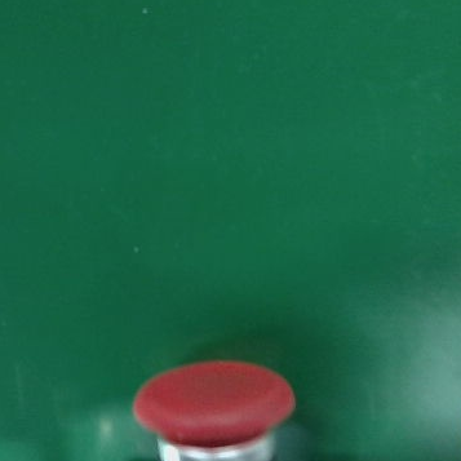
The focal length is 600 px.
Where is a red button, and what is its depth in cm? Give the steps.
Pixel: (212, 403)
Edge pixels: (134, 404), (293, 404)
Size in the image = 293 - 134 = 159 px
Physical size ≈ 3.9 cm
Depth = focal length · physical size / size in the image = 600 · 3.9 / 159 = 14.7 cm
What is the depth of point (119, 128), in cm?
15.2
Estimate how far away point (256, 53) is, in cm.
14.7
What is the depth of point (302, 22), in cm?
14.5
